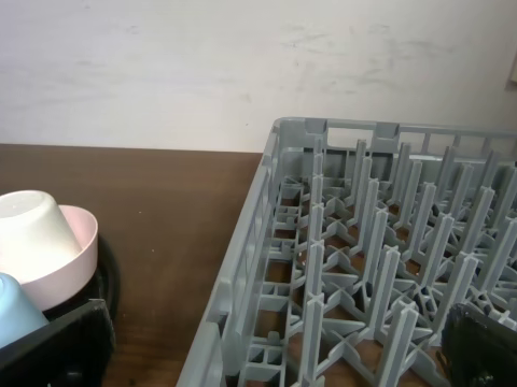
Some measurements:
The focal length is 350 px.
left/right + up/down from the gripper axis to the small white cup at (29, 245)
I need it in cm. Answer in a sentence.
To center the small white cup at (29, 245) on the tool axis, the gripper moves 21.3 cm left and 9.3 cm down.
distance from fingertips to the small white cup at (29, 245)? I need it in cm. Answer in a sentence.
The distance from the fingertips to the small white cup at (29, 245) is 29.2 cm.
